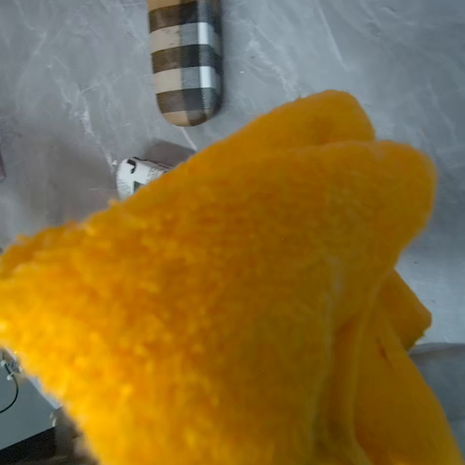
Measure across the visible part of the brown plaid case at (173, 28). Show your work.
Real size ≈ 6.2 cm
Opposite edges: (149, 29), (219, 27)
Size in the image = √((219 − 149)² + (29 − 27)²) = 70 px
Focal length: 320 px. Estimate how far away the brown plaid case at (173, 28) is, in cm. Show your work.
Distance = focal length × real size ÷ size in the image = 320 × 6.2 ÷ 70 = 28.3 cm
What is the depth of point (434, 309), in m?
0.24
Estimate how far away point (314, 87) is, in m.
0.26
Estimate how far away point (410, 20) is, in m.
0.23
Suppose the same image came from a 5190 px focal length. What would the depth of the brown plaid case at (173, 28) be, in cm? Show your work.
Distance = focal length × real size ÷ size in the image = 5190 × 6.2 ÷ 70 = 459.7 cm
